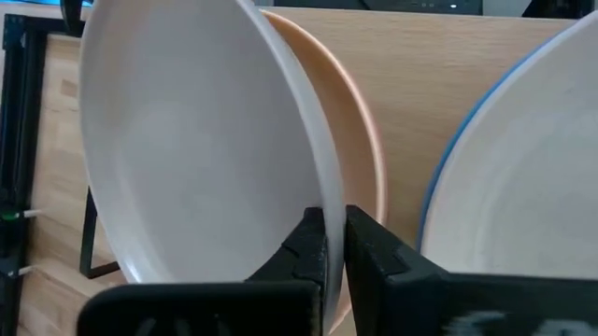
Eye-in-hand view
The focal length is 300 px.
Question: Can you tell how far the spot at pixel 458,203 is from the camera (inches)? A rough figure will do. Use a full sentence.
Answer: The spot at pixel 458,203 has a depth from the camera of 4 in.

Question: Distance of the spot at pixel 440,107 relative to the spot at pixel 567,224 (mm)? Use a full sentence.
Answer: The spot at pixel 567,224 and the spot at pixel 440,107 are 72 mm apart.

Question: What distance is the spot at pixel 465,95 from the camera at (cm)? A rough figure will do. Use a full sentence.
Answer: The z-distance from the camera to the spot at pixel 465,95 is 15 cm.

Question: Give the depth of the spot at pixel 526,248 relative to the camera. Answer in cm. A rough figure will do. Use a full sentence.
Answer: The spot at pixel 526,248 lies at roughly 12 cm from the camera.

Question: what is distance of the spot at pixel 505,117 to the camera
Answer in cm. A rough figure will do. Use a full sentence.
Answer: The spot at pixel 505,117 is at a depth of 11 cm.

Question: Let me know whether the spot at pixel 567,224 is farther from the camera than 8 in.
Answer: No.

